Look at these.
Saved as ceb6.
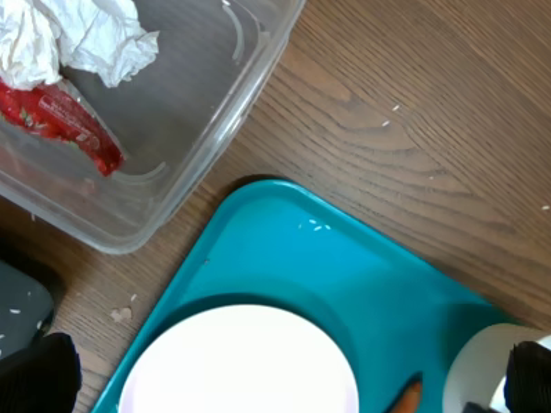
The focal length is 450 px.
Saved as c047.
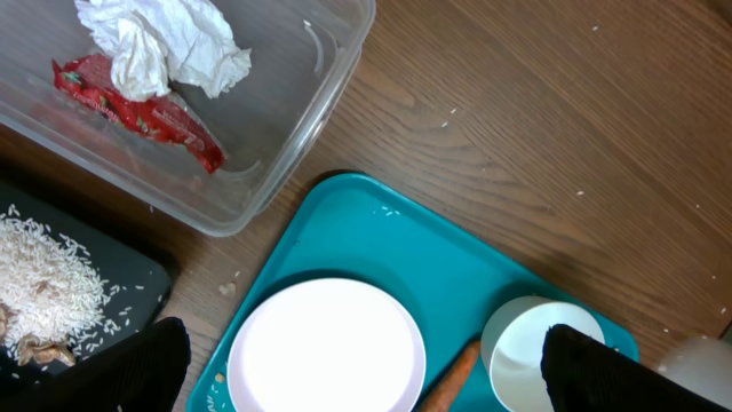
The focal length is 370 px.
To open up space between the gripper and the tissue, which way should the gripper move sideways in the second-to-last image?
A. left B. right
B

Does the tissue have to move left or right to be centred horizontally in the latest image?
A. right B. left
A

